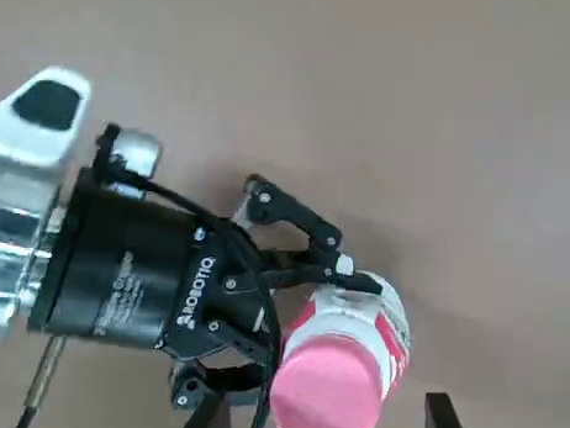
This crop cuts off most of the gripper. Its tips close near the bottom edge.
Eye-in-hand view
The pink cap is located 19 mm from the end effector's fingertips.
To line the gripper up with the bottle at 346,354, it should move 4 mm right and 9 mm up.
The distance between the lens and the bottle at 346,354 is 178 mm.
